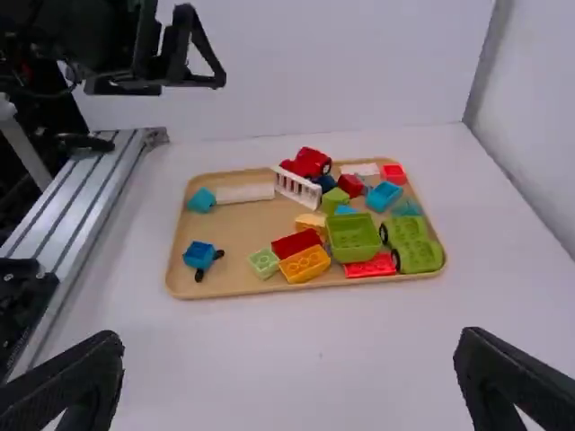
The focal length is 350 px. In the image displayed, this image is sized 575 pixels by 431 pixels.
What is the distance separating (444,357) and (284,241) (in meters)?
0.24

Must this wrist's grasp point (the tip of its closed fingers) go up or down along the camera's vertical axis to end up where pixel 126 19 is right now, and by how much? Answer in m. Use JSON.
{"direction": "up", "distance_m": 0.195}

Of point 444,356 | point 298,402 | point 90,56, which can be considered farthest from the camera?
point 444,356

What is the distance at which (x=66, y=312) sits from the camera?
0.45 meters

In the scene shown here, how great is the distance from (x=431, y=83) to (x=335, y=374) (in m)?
0.58

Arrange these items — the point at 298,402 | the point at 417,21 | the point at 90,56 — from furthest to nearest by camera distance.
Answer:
the point at 417,21 > the point at 298,402 > the point at 90,56

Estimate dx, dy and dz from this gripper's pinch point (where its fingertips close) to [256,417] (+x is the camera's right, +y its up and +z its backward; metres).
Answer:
(-0.033, -0.162, -0.255)

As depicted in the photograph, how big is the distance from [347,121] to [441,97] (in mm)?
193

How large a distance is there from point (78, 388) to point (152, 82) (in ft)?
0.88

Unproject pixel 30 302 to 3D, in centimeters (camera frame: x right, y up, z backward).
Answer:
(-30.1, -9.6, -40.7)

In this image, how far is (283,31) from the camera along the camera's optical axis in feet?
2.03

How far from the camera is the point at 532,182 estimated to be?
0.57m

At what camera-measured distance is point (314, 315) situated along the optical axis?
16.89 inches

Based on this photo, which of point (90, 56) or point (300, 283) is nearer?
point (90, 56)

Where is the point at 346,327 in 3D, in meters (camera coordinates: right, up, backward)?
(0.068, -0.127, -0.415)

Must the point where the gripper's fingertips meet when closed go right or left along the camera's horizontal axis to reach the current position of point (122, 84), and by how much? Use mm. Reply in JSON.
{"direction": "left", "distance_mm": 145}

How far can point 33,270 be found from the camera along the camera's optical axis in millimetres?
444

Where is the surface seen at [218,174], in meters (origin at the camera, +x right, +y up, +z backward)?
(-0.127, 0.082, -0.640)

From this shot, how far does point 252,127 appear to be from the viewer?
0.74 metres

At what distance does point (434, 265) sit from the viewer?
1.471 feet

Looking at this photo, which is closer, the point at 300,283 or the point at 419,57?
the point at 300,283

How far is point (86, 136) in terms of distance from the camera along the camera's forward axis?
669 millimetres

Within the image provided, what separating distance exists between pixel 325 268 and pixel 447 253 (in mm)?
174

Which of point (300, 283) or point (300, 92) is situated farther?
point (300, 92)

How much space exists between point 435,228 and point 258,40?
44.2 centimetres

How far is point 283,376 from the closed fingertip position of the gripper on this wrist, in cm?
31.3

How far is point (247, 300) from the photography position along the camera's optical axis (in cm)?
45.1
